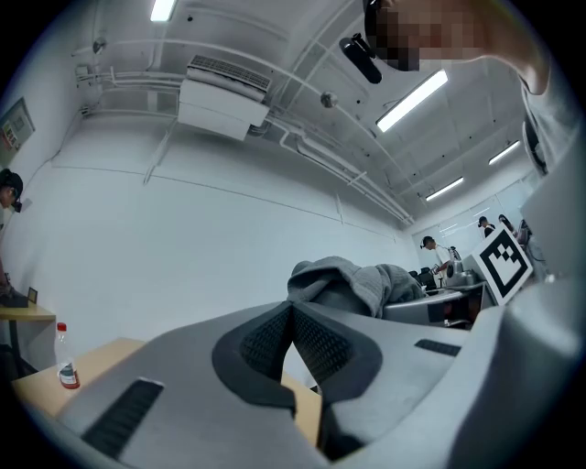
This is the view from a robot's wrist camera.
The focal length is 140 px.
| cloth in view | Yes |
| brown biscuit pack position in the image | No brown biscuit pack in view |
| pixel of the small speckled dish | Small speckled dish not visible |
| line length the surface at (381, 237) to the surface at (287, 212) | 8.7 feet |
